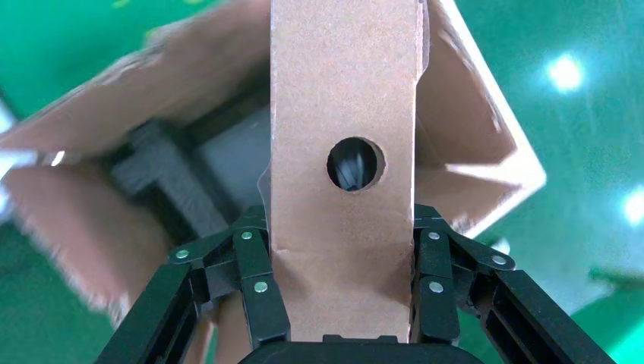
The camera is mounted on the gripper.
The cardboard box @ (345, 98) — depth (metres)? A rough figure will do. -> 0.11 metres, roughly.
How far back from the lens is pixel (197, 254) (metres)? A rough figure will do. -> The camera is 0.11 metres from pixel (197, 254).
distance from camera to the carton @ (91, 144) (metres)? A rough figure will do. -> Its depth is about 0.35 metres.
